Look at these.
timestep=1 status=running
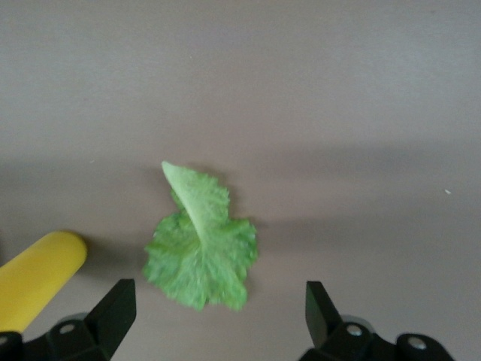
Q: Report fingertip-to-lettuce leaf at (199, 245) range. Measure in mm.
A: 126
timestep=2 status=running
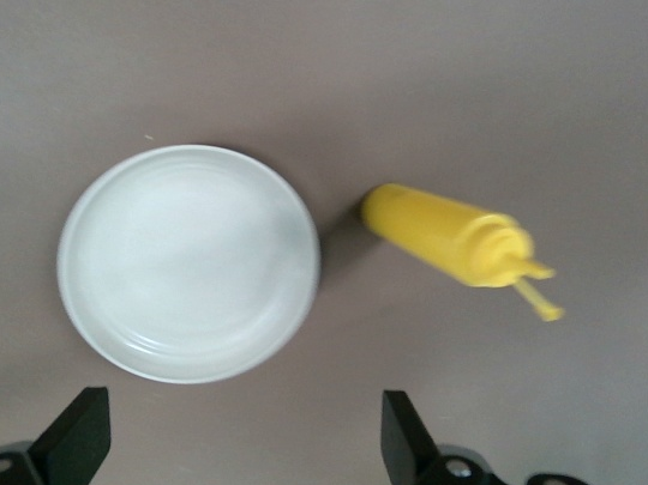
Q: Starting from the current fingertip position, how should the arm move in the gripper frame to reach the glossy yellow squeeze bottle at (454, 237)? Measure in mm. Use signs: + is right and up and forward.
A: [+121, +41, +132]
